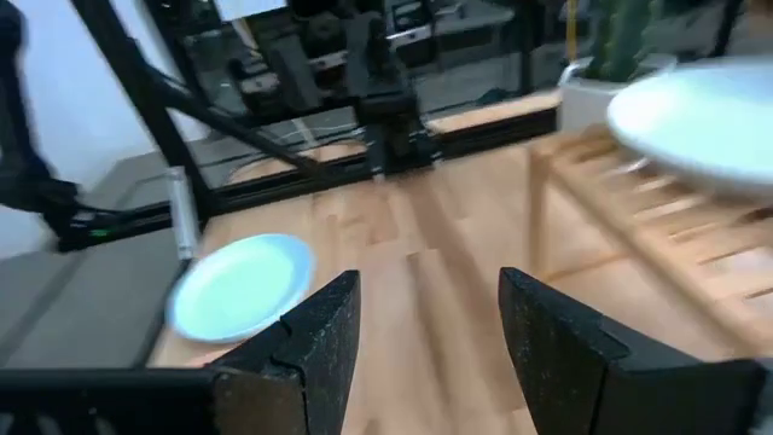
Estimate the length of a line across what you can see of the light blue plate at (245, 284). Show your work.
Physical span ≈ 19.2 cm
Opposite edges: (174, 329), (309, 248)
Span in the image = √((309 - 174)² + (329 - 248)²) = 157 px
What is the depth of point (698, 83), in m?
0.330
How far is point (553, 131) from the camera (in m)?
0.703
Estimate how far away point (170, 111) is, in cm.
61.6
